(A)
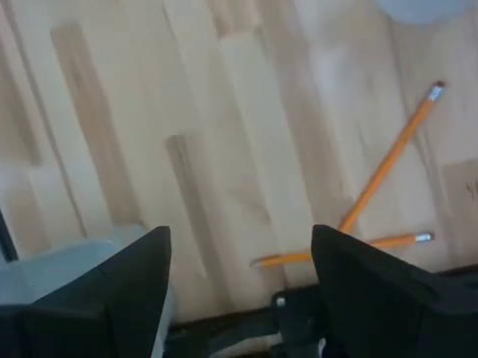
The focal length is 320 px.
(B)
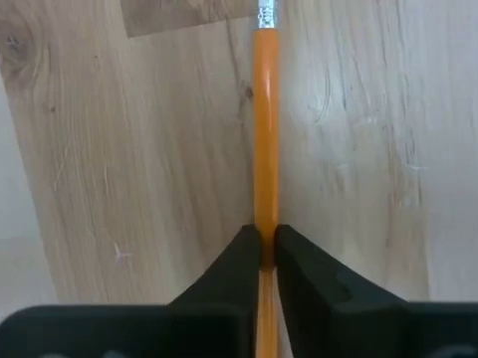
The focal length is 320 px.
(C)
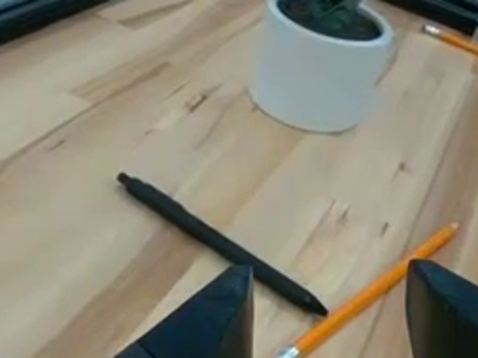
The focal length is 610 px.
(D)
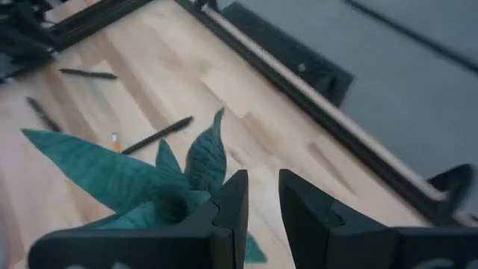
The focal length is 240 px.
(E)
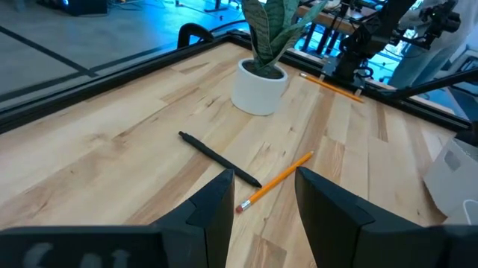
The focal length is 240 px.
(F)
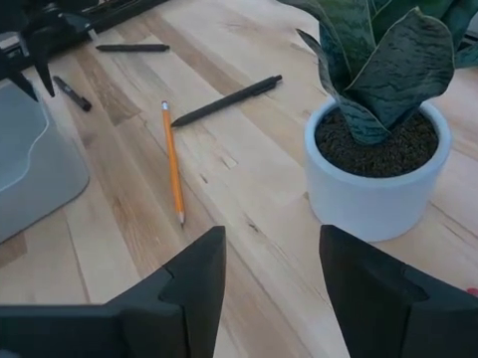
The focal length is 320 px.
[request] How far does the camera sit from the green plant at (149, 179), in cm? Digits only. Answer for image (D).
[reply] 21.8
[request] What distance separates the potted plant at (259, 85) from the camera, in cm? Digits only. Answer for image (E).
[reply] 42.4
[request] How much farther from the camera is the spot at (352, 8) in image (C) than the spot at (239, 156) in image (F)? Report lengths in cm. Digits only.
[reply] 9.7
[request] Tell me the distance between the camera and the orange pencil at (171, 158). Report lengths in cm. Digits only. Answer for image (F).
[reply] 35.0
